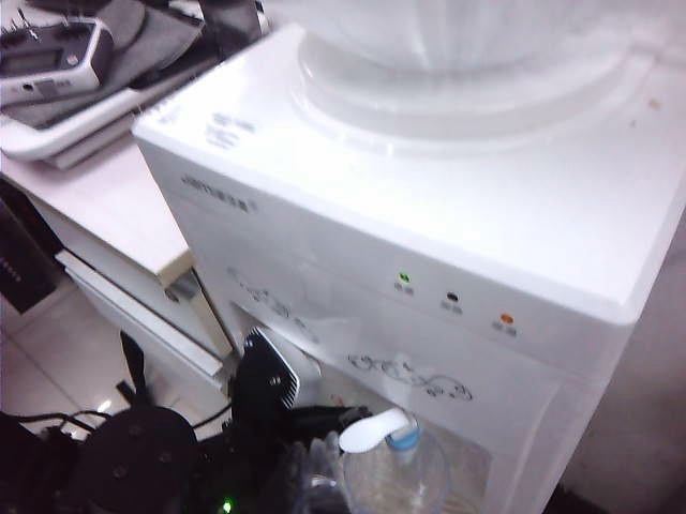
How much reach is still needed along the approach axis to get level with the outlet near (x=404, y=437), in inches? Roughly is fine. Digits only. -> 6
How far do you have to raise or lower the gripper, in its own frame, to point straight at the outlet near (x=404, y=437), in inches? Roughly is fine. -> 8 down
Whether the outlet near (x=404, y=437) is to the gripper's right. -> Yes
